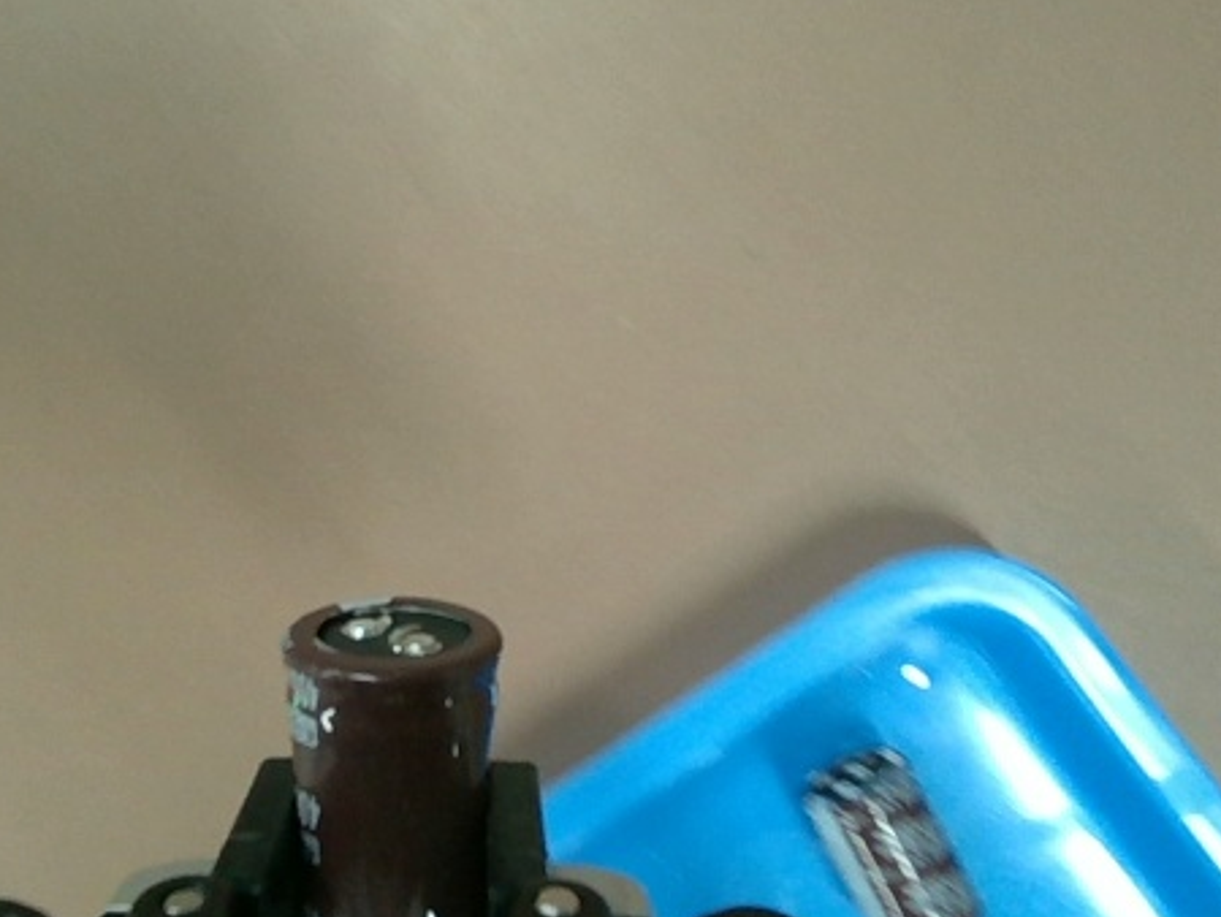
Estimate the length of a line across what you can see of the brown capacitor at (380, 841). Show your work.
True span ≈ 2.3 cm
Edge pixels: (305, 841), (478, 841)
Span in pixels = 478 - 305 = 173 px
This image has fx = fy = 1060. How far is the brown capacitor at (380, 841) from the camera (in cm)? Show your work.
Distance from the camera = focal length · true span / span in pixels = 1060 · 2.3 / 173 = 14.1 cm
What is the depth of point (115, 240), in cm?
32.9
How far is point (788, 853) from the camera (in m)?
0.302
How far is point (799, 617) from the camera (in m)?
0.300
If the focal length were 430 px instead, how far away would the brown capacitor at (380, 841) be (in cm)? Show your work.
Distance from the camera = focal length · true span / span in pixels = 430 · 2.3 / 173 = 5.7 cm
